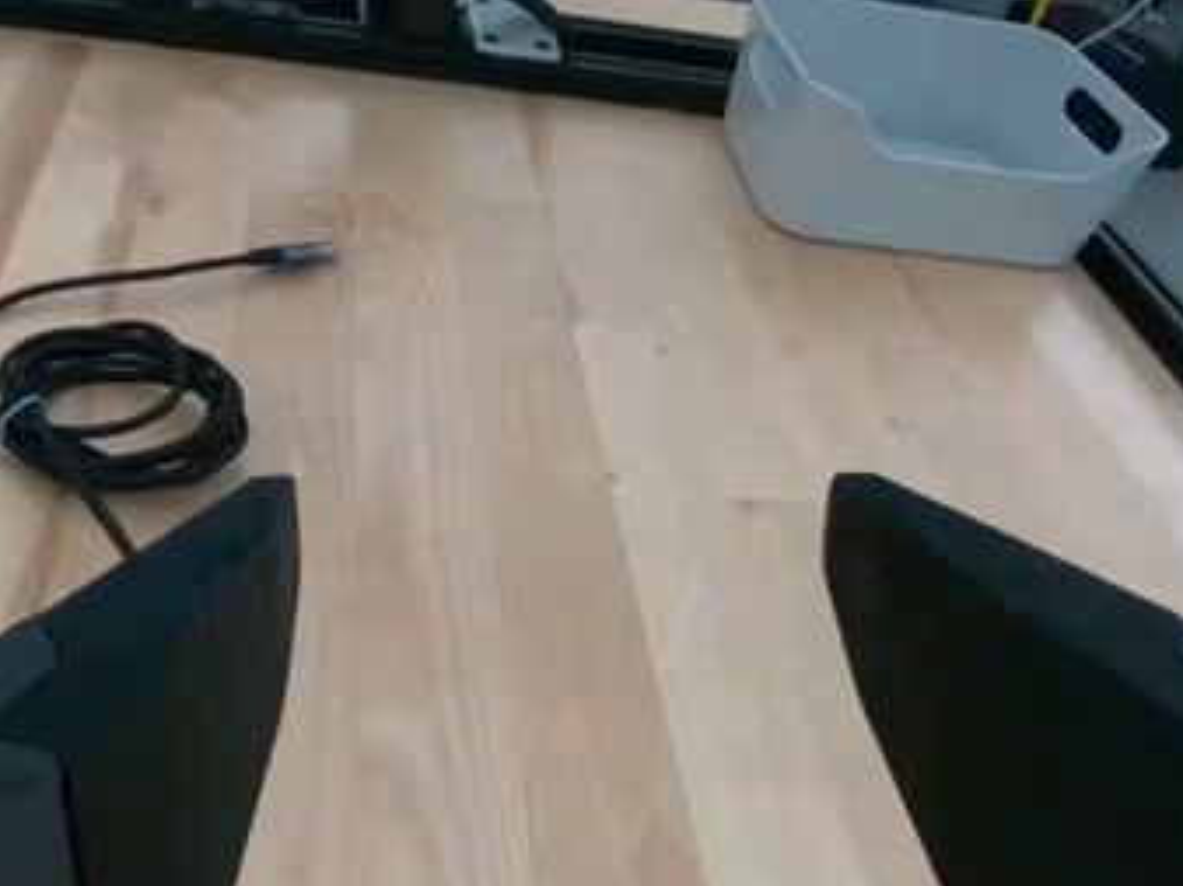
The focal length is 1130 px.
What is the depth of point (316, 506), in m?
0.375
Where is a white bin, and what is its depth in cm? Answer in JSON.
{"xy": [1016, 127], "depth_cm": 63.7}
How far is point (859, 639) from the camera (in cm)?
9.8
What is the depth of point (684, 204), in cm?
57.0
